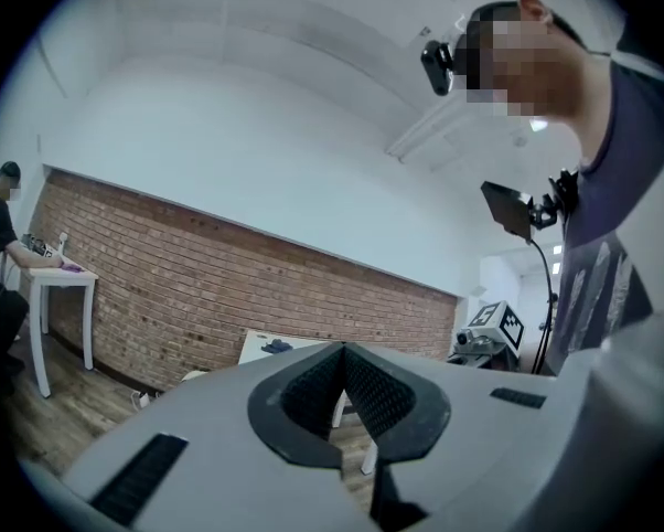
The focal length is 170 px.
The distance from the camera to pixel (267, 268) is 1160 millimetres.
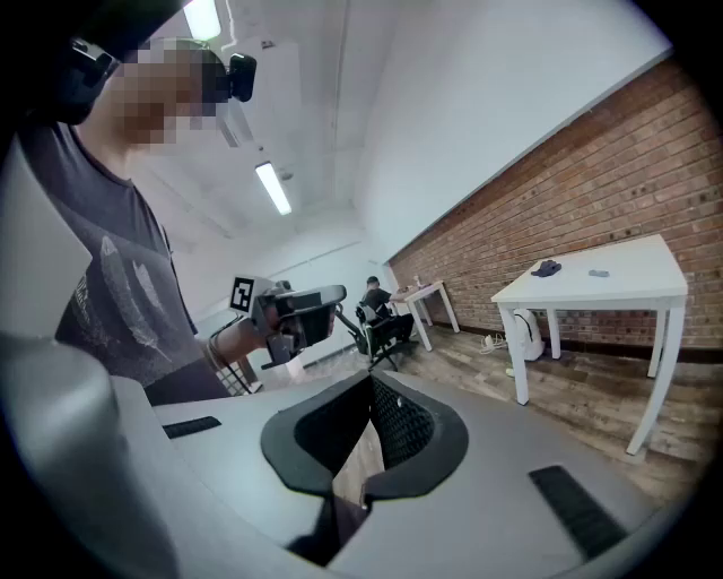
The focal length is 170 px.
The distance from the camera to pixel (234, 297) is 249 millimetres.
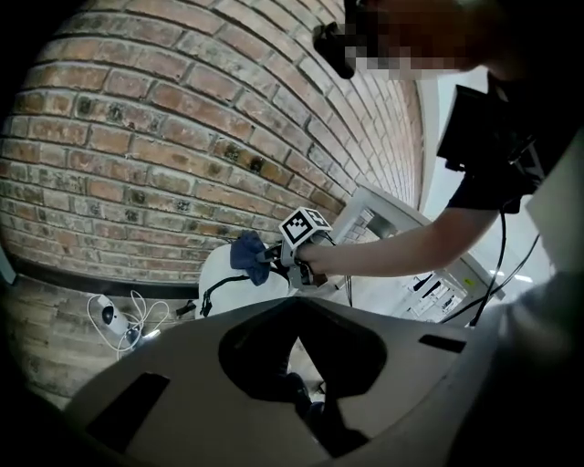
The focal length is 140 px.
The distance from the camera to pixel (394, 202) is 361 millimetres.
